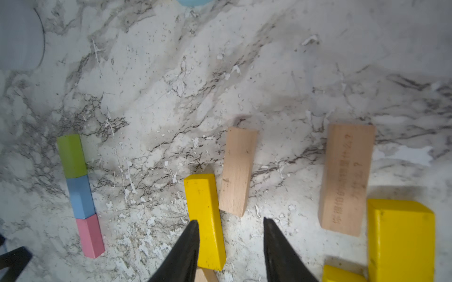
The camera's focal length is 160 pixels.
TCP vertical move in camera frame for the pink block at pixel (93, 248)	down
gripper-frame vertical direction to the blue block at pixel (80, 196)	down
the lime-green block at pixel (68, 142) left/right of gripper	left
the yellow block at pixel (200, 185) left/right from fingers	left by 28 mm
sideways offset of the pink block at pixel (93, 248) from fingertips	left by 206 mm
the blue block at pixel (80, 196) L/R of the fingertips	left
